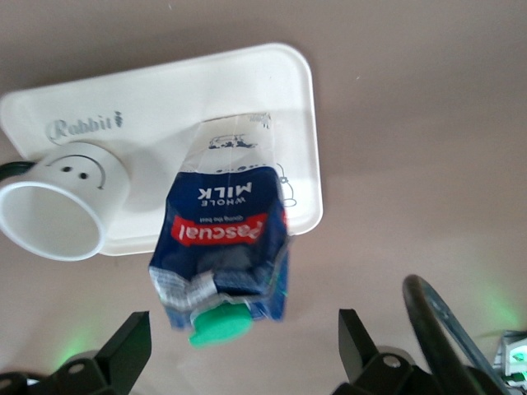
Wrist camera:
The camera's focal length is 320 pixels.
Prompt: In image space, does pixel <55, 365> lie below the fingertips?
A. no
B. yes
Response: B

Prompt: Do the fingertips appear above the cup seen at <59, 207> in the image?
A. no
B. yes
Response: A

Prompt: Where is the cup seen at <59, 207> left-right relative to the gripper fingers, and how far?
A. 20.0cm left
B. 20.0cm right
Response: A

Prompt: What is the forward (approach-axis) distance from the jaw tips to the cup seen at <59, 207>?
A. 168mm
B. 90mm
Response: A

